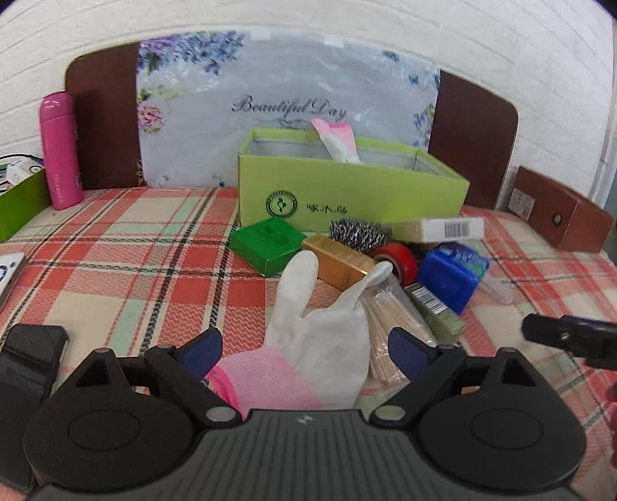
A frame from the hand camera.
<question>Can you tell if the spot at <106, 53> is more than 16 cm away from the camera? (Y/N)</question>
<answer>Y.</answer>
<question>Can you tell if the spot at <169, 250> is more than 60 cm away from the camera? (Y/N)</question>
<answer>N.</answer>
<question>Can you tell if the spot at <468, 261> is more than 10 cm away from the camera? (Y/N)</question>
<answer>Y.</answer>
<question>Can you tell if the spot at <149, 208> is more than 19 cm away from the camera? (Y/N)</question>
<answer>Y.</answer>
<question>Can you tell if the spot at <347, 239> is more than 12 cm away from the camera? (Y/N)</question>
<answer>Y.</answer>
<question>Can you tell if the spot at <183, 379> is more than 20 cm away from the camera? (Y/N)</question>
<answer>N.</answer>
